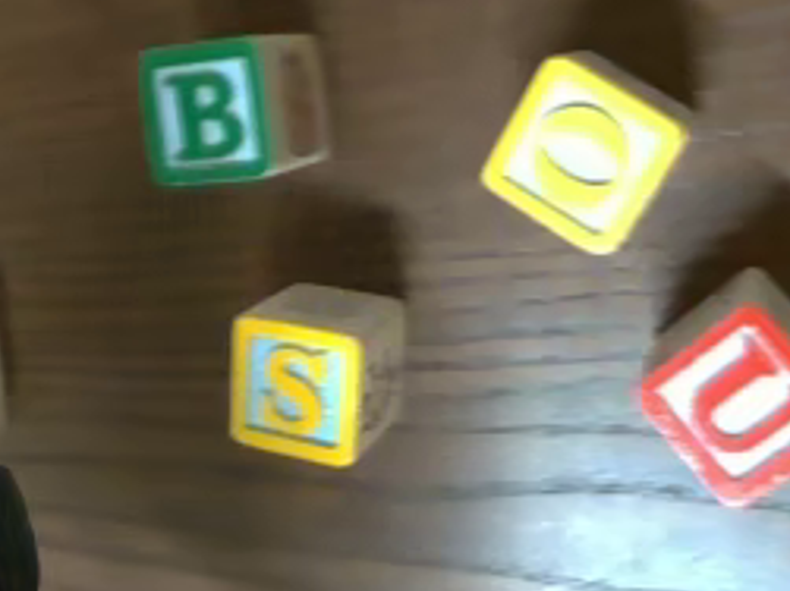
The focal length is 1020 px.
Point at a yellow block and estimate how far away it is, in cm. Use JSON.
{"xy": [590, 143], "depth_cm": 19.4}
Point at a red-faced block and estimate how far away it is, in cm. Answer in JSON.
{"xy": [744, 381], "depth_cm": 19.0}
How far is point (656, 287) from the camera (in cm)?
22.4
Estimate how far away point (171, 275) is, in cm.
26.4
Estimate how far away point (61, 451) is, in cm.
28.3
